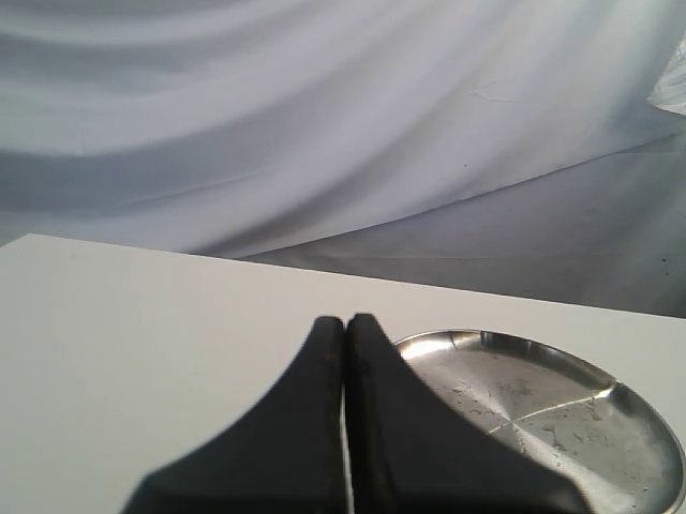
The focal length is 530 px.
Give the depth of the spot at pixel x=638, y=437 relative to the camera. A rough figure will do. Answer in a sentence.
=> The camera sees the spot at pixel x=638, y=437 at a depth of 456 millimetres.
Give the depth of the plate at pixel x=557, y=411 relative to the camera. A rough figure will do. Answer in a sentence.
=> The camera depth at the plate at pixel x=557, y=411 is 484 millimetres.
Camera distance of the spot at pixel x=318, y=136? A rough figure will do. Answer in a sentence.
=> The spot at pixel x=318, y=136 lies at roughly 1177 millimetres from the camera.
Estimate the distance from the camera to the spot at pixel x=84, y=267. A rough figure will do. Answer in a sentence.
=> As far as I can tell, the spot at pixel x=84, y=267 is 689 millimetres from the camera.
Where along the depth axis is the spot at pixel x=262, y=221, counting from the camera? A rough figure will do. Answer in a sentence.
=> Relative to the camera, the spot at pixel x=262, y=221 sits at a depth of 1237 millimetres.
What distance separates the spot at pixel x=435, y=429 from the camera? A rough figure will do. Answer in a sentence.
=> Along the camera's viewing axis, the spot at pixel x=435, y=429 is 71 millimetres out.
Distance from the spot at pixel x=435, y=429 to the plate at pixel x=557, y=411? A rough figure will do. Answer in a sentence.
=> The direct distance between the plate at pixel x=557, y=411 and the spot at pixel x=435, y=429 works out to 472 millimetres.
